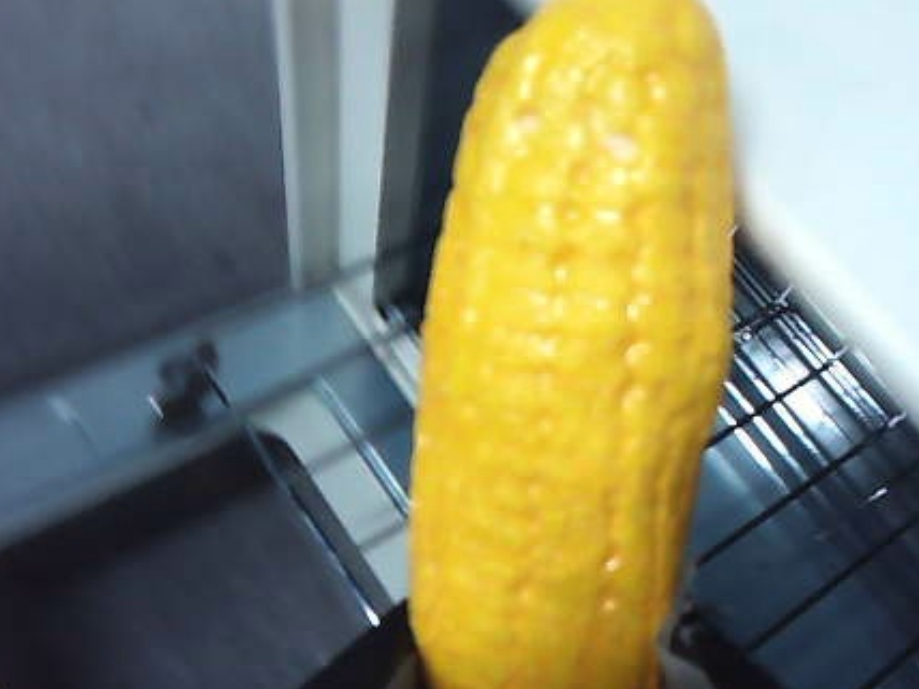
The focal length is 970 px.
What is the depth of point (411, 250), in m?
0.261
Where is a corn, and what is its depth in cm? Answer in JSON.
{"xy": [572, 398], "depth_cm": 9.9}
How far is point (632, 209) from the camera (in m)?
0.096
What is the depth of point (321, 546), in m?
0.296
